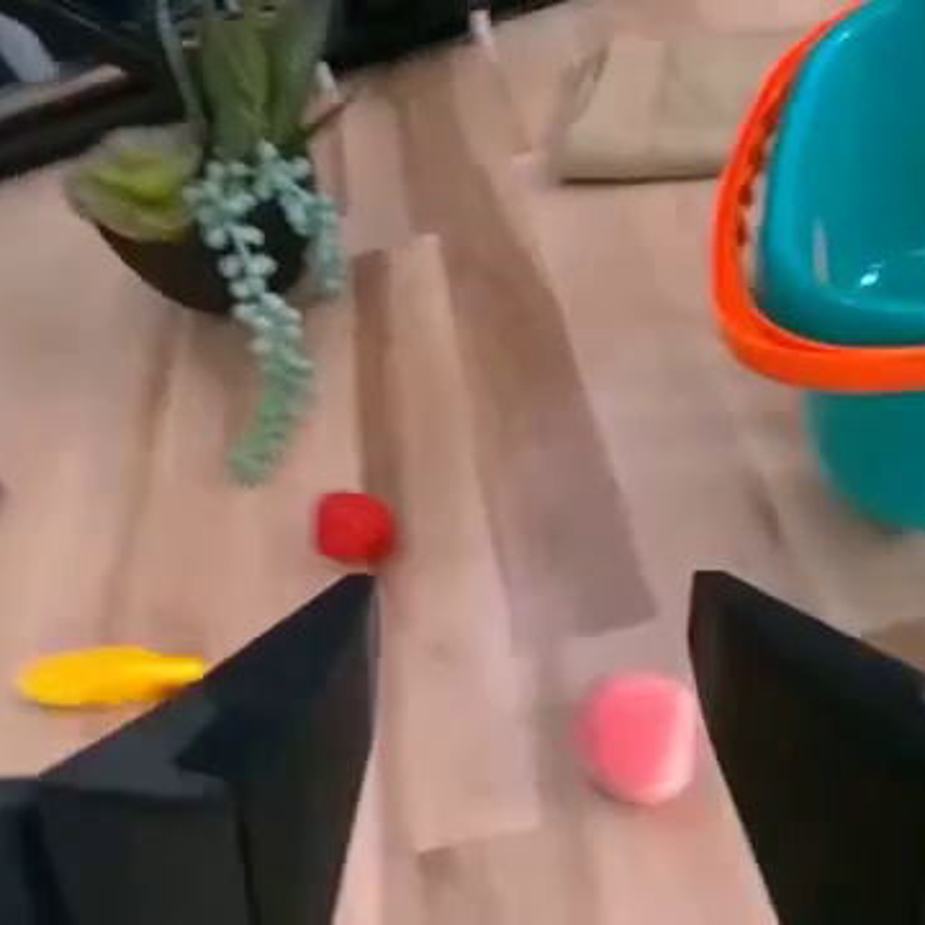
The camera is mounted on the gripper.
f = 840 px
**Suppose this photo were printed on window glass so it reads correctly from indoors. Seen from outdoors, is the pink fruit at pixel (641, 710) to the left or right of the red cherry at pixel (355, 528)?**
left

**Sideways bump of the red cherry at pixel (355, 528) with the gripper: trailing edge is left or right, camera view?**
right

